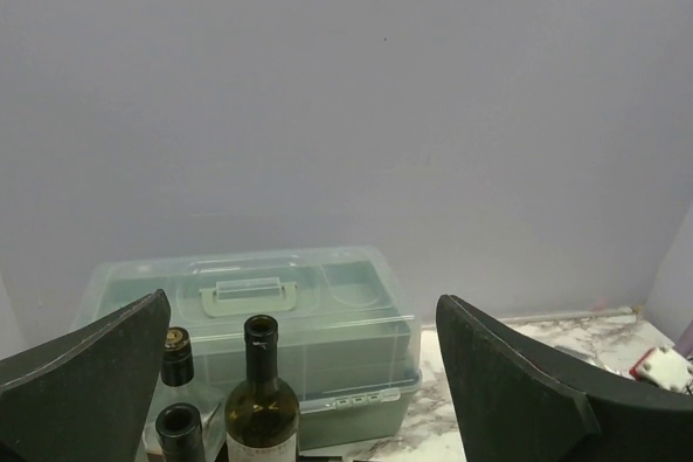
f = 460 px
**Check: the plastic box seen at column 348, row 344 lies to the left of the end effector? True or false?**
False.

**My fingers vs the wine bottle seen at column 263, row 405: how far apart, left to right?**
Estimate: 5 centimeters left.

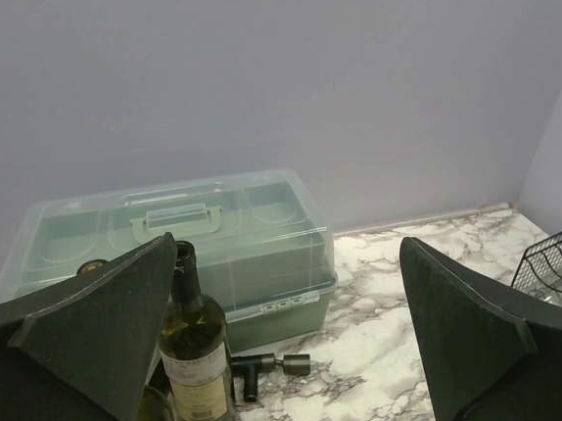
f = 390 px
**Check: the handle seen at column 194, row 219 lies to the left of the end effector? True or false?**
True.

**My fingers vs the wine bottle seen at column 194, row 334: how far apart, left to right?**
Estimate: 10 centimeters left.

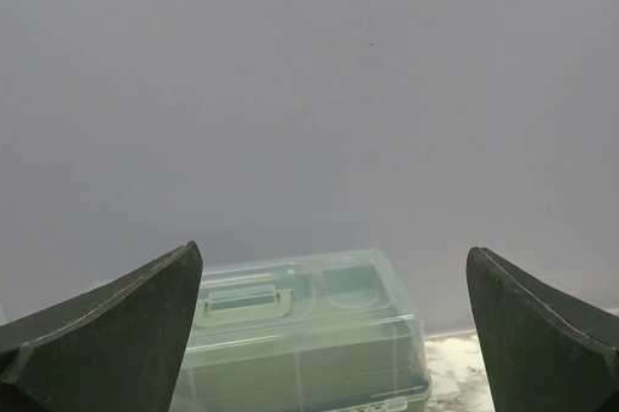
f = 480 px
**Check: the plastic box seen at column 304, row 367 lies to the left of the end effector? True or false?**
True.

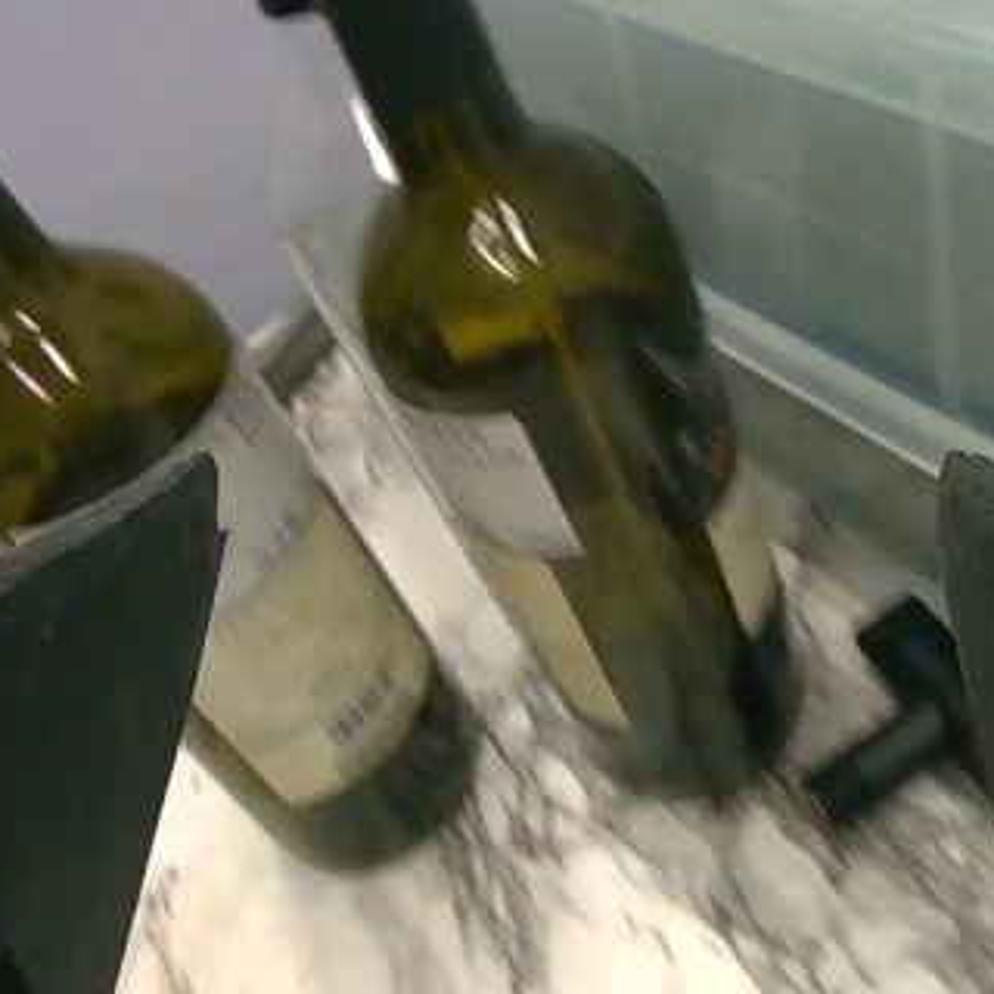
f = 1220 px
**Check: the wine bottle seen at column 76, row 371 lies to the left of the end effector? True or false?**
True.

